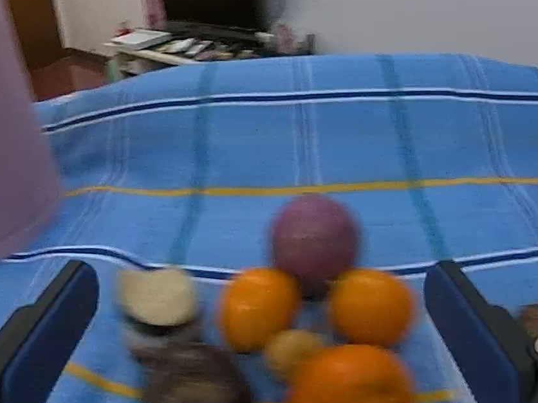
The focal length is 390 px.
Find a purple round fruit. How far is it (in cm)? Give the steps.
Location: (315, 239)
Edges: (287, 272), (344, 206)
Apparent size = √((344 - 287)² + (272 - 206)²) = 87 px
Physical size ≈ 4.3 cm
Depth = focal length · physical size / apparent size = 390 · 4.3 / 87 = 19.3 cm
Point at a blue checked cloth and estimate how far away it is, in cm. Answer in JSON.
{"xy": [440, 152], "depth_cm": 28.0}
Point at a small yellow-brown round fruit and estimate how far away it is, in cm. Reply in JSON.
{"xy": [290, 349], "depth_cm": 15.0}
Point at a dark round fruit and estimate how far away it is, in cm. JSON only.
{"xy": [197, 396], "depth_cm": 12.7}
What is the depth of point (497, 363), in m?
0.06
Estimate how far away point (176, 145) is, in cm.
30.8
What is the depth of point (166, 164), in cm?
30.3
